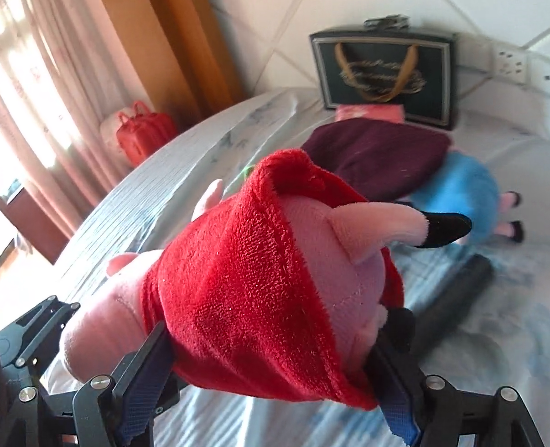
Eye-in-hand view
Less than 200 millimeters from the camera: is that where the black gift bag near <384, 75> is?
no
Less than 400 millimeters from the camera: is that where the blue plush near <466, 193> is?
yes
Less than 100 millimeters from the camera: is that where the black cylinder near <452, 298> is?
no
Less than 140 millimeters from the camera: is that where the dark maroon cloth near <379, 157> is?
no
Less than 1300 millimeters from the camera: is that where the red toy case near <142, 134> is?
yes
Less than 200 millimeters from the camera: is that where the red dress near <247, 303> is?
yes
